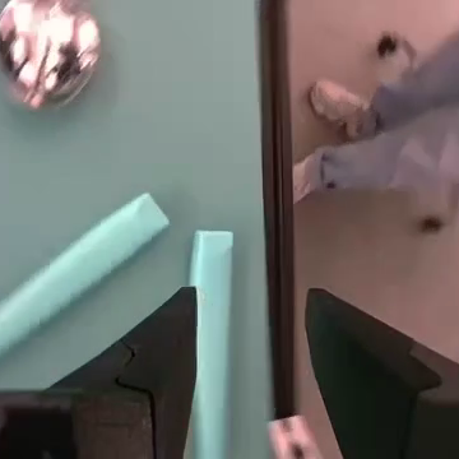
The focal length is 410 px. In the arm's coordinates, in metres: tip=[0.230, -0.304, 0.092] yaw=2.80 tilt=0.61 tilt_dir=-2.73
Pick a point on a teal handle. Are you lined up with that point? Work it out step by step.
Teal handle: pixel (112, 241)
Spot straight below the gripper: (148, 283)
Gap right in the image ~ -0.018 m
Gap up in the image ~ 0.019 m
Image right, in the arm's axes = (cos(yaw), sin(yaw)) = (cos(2.80), sin(2.80)) = (-0.942, 0.335)
Image up, in the arm's axes = (-sin(yaw), cos(yaw)) = (-0.335, -0.942)
Move = gap right * image right + gap up * image up = -0.018 * (-0.942, 0.335) + 0.019 * (-0.335, -0.942) = (0.011, -0.024) m
Target = tip + move = (0.230, -0.304) + (0.011, -0.024) = (0.241, -0.328) m
Length of the move = sqrt(0.011**2 + (-0.024)**2) = 0.026 m
Lined up (within 0.02 m)? 0.026 >= 0.02, so no
